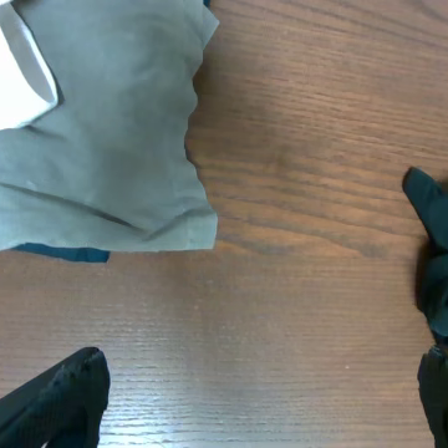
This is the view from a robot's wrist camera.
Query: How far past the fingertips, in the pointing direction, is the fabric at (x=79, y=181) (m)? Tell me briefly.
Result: 0.12 metres ahead.
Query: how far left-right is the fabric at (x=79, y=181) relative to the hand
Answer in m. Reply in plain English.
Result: 0.09 metres to the left to line up with the fabric at (x=79, y=181).
